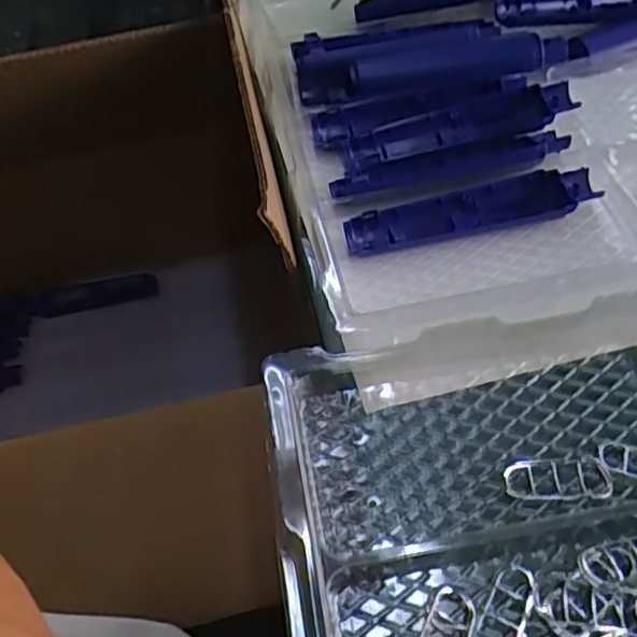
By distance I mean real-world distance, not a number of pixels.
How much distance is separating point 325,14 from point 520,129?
0.280m

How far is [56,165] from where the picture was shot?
28.56 inches

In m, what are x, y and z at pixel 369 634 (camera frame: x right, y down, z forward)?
(0.024, 0.145, 0.307)

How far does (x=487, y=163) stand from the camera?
0.475 m

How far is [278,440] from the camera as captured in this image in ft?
1.105

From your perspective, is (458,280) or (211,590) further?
(211,590)

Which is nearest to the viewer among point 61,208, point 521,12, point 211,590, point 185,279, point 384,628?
point 384,628

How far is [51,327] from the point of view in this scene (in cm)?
85.3

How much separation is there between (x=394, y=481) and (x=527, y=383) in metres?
0.097

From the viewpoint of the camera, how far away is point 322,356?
1.197 ft

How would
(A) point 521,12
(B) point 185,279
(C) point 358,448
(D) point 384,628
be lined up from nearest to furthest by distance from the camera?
1. (D) point 384,628
2. (C) point 358,448
3. (A) point 521,12
4. (B) point 185,279

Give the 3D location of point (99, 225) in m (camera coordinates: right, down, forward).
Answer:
(-0.267, -0.113, 0.813)

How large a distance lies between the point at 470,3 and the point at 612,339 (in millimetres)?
376

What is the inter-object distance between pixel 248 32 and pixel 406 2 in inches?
6.18

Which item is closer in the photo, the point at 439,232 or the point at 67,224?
the point at 439,232

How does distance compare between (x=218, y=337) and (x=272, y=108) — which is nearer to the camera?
(x=272, y=108)

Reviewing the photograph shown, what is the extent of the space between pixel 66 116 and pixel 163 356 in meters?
0.304

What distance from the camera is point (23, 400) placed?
0.803 m

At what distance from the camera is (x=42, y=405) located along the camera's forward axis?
31.71 inches

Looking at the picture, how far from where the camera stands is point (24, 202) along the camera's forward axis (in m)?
0.771

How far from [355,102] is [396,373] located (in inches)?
9.80

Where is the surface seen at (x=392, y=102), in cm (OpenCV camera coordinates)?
(5.8, -16.8, 52.0)

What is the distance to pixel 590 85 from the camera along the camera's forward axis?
21.36 inches
